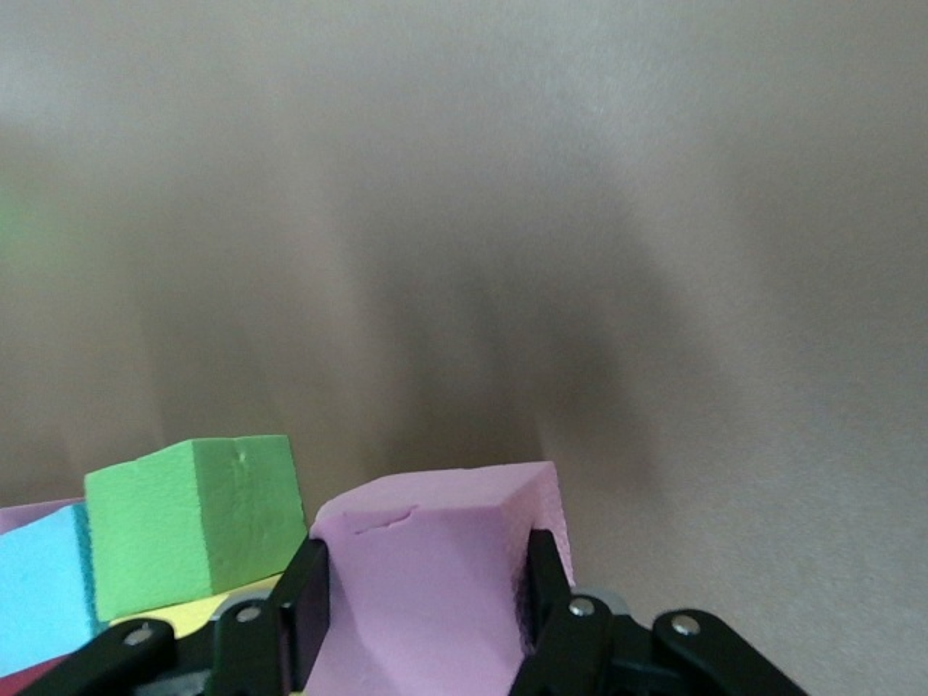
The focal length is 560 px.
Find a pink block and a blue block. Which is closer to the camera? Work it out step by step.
Pink block: pixel (427, 547), depth ≈ 13.4 cm
Blue block: pixel (47, 576), depth ≈ 23.1 cm
Depths: 13.4 < 23.1
Answer: pink block
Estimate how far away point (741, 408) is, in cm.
20.6
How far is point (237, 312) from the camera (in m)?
0.295
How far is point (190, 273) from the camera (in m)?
0.311
